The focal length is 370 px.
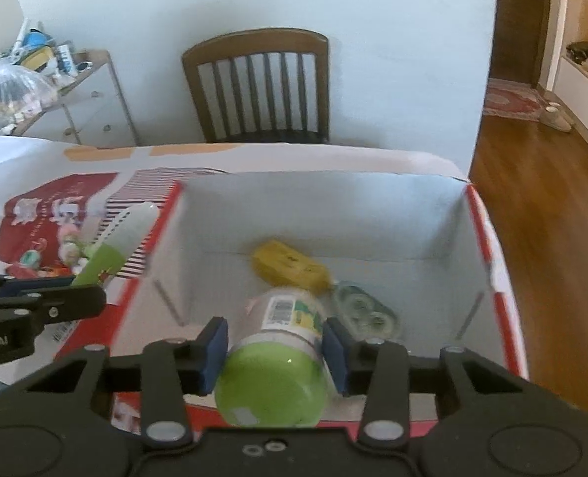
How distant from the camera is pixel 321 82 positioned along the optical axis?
1.092 m

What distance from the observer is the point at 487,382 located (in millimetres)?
75

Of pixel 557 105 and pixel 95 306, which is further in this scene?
pixel 557 105

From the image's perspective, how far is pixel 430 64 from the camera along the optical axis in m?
1.036

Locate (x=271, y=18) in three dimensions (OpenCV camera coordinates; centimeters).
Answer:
(-6.3, -67.6, 99.0)

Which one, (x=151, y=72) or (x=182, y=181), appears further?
(x=151, y=72)

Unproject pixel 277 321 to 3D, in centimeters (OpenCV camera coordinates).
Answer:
(-0.6, 3.0, 13.0)

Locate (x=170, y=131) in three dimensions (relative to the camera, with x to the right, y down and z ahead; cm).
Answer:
(-47.3, -41.6, 133.3)

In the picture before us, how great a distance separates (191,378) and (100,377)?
0.025 meters

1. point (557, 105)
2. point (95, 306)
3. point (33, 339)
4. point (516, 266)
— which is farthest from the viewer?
point (557, 105)

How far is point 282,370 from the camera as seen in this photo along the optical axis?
0.359ft

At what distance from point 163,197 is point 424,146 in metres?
1.061

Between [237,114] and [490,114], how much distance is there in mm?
1824

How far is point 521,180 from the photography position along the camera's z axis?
65.43 inches

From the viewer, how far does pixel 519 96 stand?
2.221 meters

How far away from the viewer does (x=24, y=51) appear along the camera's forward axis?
84.4 cm

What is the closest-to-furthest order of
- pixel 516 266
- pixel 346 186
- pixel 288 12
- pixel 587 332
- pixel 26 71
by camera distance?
pixel 346 186 → pixel 26 71 → pixel 288 12 → pixel 587 332 → pixel 516 266

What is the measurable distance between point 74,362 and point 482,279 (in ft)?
0.901

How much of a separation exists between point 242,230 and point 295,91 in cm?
90.7

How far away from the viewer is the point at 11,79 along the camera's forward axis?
2.387 ft

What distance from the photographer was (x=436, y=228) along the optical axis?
355 millimetres

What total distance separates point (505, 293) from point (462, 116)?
1122 mm

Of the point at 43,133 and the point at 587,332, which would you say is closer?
the point at 43,133
